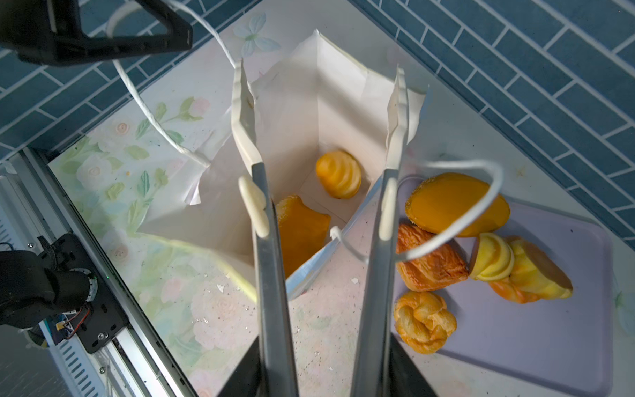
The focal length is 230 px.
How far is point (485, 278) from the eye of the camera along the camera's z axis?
343 mm

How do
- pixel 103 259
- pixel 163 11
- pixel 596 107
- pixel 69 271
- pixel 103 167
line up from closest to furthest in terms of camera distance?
1. pixel 163 11
2. pixel 596 107
3. pixel 69 271
4. pixel 103 259
5. pixel 103 167

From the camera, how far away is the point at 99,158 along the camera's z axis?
491 millimetres

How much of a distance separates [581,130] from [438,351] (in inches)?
15.97

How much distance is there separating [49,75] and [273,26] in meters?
0.439

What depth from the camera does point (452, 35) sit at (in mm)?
452

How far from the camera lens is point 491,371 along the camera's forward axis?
366mm

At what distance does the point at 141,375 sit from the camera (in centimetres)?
38.4

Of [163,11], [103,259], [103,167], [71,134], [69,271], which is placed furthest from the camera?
[71,134]

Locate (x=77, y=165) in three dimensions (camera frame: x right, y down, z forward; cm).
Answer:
(-48.5, -6.2, 48.9)

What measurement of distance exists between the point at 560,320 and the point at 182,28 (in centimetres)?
62.1

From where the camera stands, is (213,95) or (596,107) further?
(213,95)

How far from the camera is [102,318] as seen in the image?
1.312 feet

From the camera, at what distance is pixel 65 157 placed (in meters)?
0.495

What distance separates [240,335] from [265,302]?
0.387 m

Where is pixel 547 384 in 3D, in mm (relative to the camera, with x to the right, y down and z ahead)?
(370, 280, 358)

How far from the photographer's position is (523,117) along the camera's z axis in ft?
1.423

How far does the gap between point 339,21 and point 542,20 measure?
1.237 ft

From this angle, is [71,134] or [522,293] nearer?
[522,293]

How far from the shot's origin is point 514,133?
0.462 m

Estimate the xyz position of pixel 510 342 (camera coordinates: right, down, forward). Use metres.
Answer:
(0.321, 0.223, 0.376)

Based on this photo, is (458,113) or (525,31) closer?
(525,31)

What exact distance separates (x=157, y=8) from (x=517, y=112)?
549 mm
